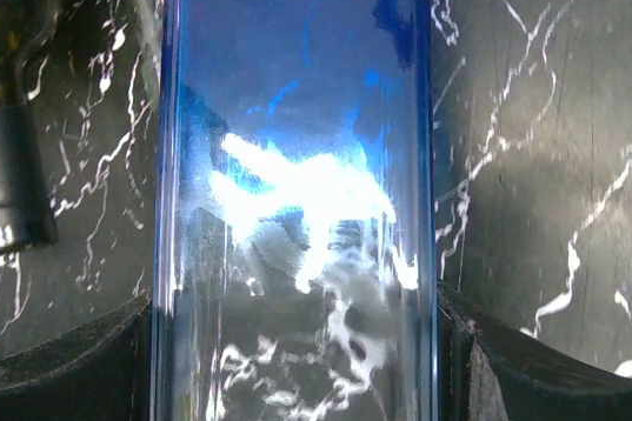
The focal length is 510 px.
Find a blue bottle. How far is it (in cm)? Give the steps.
Location: (292, 415)
Opposite edges: (160, 218), (431, 218)
Span in pixels = 431 - 160 = 271 px
True span ≈ 5.6 cm
Distance = focal length × true span / span in pixels = 510 × 5.6 / 271 = 10.5 cm
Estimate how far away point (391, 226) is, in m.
0.107
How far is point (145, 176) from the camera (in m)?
0.245
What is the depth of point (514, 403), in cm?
6.9
